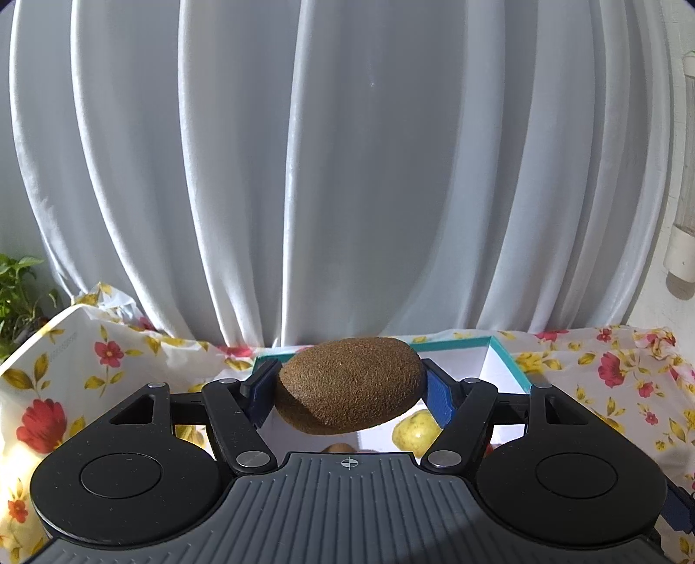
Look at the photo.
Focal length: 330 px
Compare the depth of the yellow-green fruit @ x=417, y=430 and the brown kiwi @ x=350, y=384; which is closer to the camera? brown kiwi
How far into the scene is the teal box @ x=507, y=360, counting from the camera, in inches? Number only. 13.1
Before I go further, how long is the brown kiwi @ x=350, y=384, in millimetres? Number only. 60
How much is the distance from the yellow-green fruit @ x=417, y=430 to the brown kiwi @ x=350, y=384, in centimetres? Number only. 24.3
